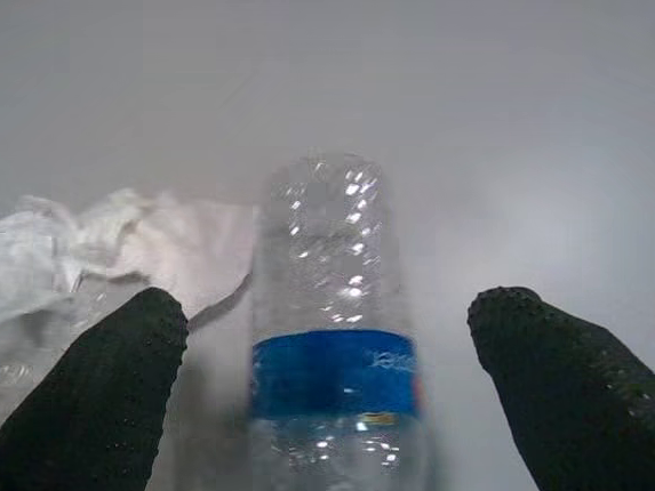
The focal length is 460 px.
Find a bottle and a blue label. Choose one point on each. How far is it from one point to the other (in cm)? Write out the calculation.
Bottle: at (338, 439), depth ~ 13.4 cm
Blue label: at (349, 371), depth ~ 14.1 cm
Difference in the image plane ~ 1.9 cm
Depth difference = 14.1 - 13.4 = 0.7 cm
Total distance = sqrt(difference in the image plane**2 + depth difference**2) = sqrt(1.9**2 + 0.7**2) = 2.0 cm
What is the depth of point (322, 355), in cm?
14.4
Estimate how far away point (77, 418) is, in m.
0.06
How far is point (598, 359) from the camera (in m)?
0.07
